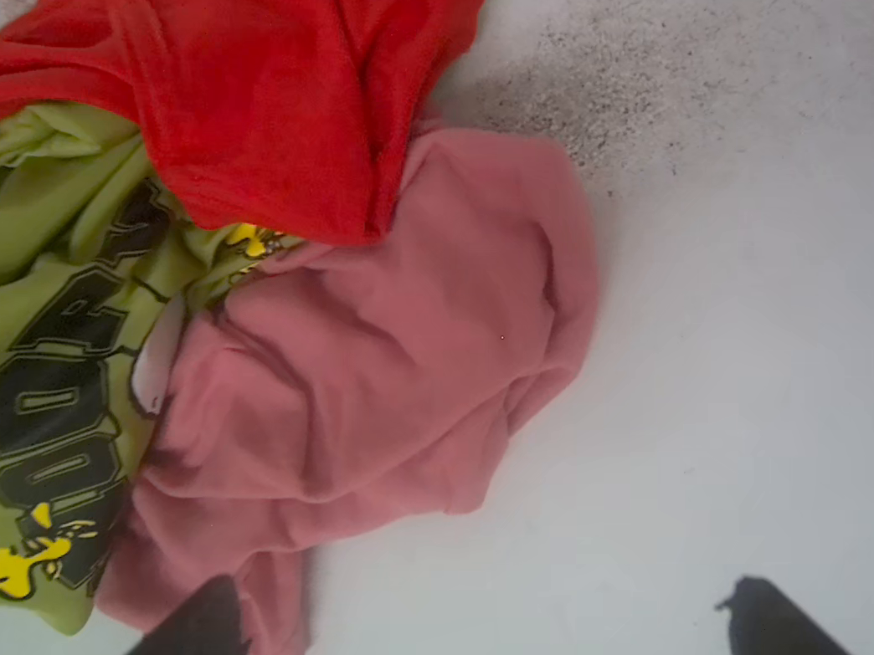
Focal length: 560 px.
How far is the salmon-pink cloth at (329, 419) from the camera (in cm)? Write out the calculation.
Actual size ≈ 24.8 cm
Edge pixels: (115, 616), (581, 189)
Size in pixels = √((581 − 115)² + (616 − 189)²) = 632 px
Distance = focal length × actual size ÷ size in pixels = 560 × 24.8 ÷ 632 = 22.0 cm
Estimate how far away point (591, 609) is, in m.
0.209
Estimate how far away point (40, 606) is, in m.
0.227
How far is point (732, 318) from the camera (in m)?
0.220
